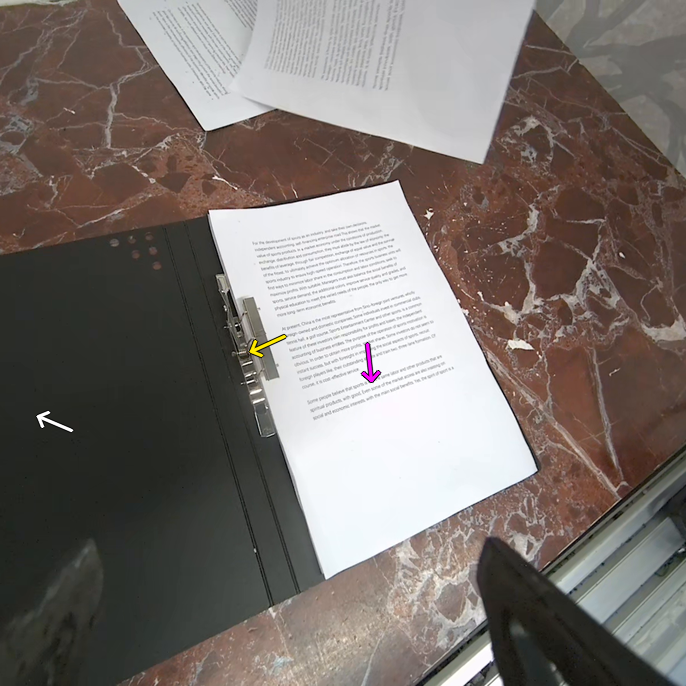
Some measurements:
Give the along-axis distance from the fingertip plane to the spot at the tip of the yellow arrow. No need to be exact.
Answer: about 220 millimetres
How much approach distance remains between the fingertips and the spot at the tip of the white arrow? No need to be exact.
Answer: about 171 millimetres
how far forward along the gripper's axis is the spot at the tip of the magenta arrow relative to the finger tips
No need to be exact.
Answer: about 224 millimetres
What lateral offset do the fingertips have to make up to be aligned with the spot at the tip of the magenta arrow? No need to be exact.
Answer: right 76 millimetres
